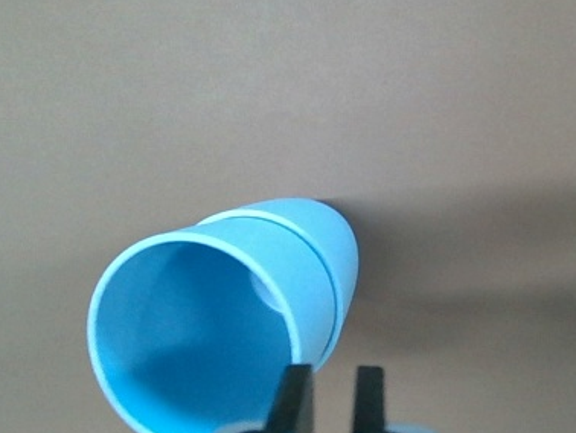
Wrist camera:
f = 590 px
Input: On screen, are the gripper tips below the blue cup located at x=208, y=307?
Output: yes
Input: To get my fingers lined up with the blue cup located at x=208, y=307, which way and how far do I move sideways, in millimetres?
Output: 64 left
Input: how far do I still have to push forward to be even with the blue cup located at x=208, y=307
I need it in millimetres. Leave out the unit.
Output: 104
